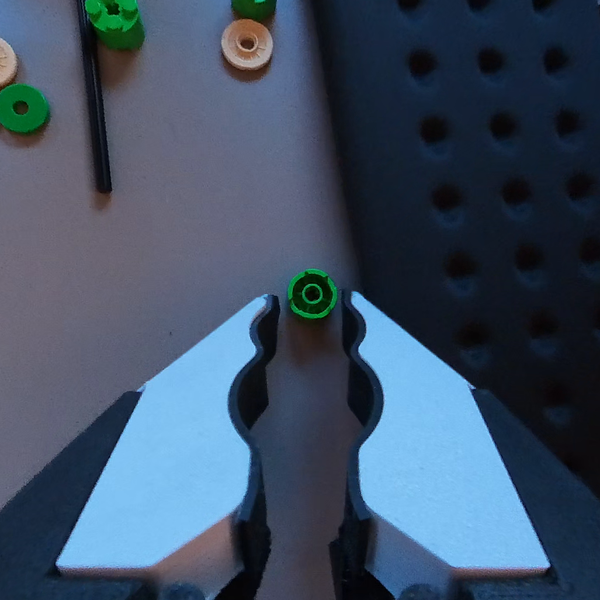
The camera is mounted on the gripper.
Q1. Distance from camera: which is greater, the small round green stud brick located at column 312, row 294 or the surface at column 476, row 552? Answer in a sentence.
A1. Comparing the surface at column 476, row 552 and the small round green stud brick located at column 312, row 294, the more distant object is the small round green stud brick located at column 312, row 294.

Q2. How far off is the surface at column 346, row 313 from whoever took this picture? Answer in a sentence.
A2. As far as I can tell, the surface at column 346, row 313 is 12.6 cm from the camera.

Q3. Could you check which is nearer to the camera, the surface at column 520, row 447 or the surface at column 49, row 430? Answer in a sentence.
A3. Of the surface at column 520, row 447 and the surface at column 49, row 430, the lower depth value goes to the surface at column 520, row 447.

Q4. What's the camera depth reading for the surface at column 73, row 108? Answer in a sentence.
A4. The camera is separated from the surface at column 73, row 108 by 16.4 cm.

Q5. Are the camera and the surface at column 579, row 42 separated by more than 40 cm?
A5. No.

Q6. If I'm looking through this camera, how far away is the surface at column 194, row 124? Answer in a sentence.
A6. From the viewpoint of this photo, the surface at column 194, row 124 is 16.7 cm away.

